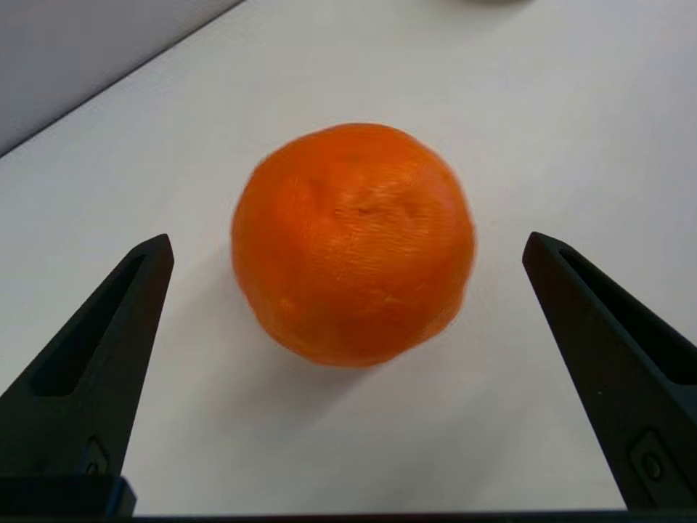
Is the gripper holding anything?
No, its jaws are open and empty.
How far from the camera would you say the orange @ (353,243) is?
~12.0cm.
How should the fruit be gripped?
Gently, around its sides, without squeezing hard
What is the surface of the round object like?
Shiny and slightly bumpy
